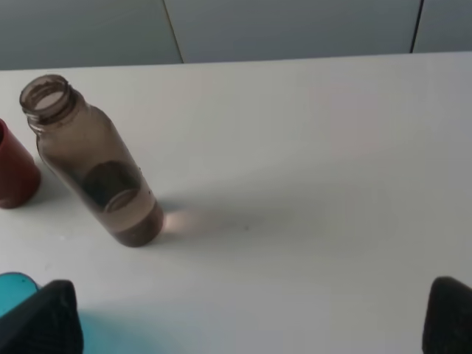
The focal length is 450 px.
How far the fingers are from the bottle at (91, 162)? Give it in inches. Close to 11.6 inches.
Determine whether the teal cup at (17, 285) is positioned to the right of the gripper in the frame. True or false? False
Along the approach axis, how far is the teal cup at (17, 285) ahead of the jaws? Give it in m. 0.248 meters from the fingertips.
